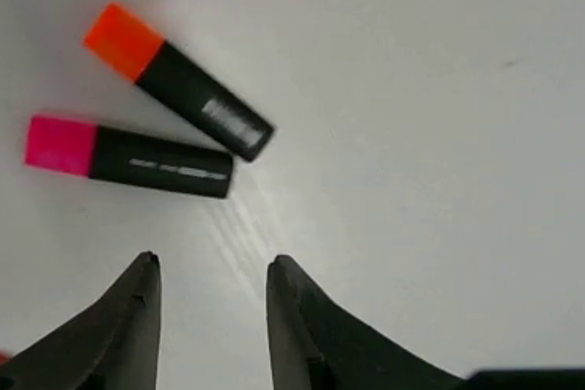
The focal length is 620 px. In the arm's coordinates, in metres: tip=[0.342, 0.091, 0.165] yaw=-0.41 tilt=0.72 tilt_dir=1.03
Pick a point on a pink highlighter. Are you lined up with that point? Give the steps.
Pink highlighter: at (128, 154)
Spot straight below the gripper: (177, 178)
Error right in the image ≈ -0.024 m
Error up in the image ≈ 0.013 m
Image right, in the arm's axes = (cos(yaw), sin(yaw)) = (cos(-0.41), sin(-0.41)) = (0.917, -0.399)
Image up, in the arm's axes = (-sin(yaw), cos(yaw)) = (0.399, 0.917)
Move = error right * image right + error up * image up = -0.024 * (0.917, -0.399) + 0.013 * (0.399, 0.917) = (-0.017, 0.021) m
New position = tip + move = (0.342, 0.091) + (-0.017, 0.021) = (0.325, 0.112) m
Distance to move = sqrt((-0.017)^2 + 0.021^2) = 0.027 m
Lined up (within 0.02 m)? 0.027 >= 0.02, so no
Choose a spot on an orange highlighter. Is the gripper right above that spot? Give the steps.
Orange highlighter: at (178, 84)
Spot straight below the gripper: (177, 178)
Error right in the image ≈ 0.001 m
Error up in the image ≈ 0.047 m
Image right, in the arm's axes = (cos(yaw), sin(yaw)) = (cos(-0.41), sin(-0.41)) = (0.917, -0.399)
Image up, in the arm's axes = (-sin(yaw), cos(yaw)) = (0.399, 0.917)
Move = error right * image right + error up * image up = 0.001 * (0.917, -0.399) + 0.047 * (0.399, 0.917) = (0.020, 0.043) m
New position = tip + move = (0.342, 0.091) + (0.020, 0.043) = (0.362, 0.134) m
Distance to move = sqrt(0.020^2 + 0.043^2) = 0.047 m
Lined up (within 0.02 m)? 0.047 >= 0.02, so no
